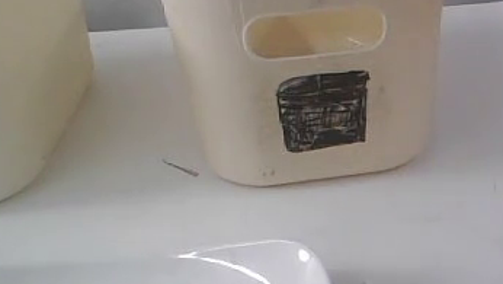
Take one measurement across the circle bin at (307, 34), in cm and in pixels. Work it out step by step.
True size ≈ 15.1 cm
Edge pixels: (173, 40), (440, 16)
Size in pixels = sqrt((440 - 173)^2 + (40 - 16)^2) = 268 px
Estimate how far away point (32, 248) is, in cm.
42.6
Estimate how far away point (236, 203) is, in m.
0.452
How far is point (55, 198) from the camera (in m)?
0.470
